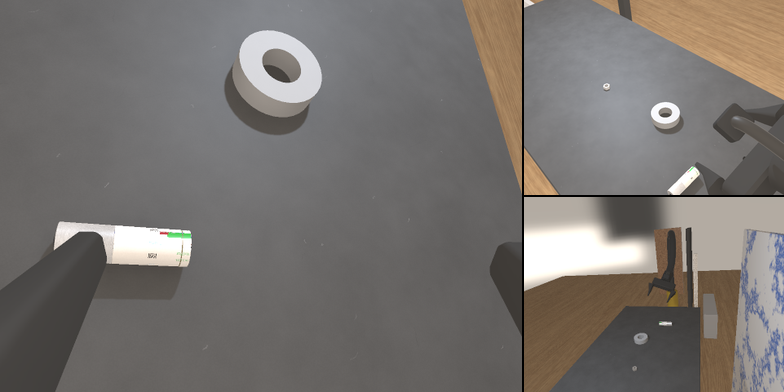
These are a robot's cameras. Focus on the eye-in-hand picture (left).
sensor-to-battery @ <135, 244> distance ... 222 mm.
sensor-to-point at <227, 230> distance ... 266 mm.
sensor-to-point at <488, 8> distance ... 2096 mm.
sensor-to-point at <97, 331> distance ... 218 mm.
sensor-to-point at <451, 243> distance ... 325 mm.
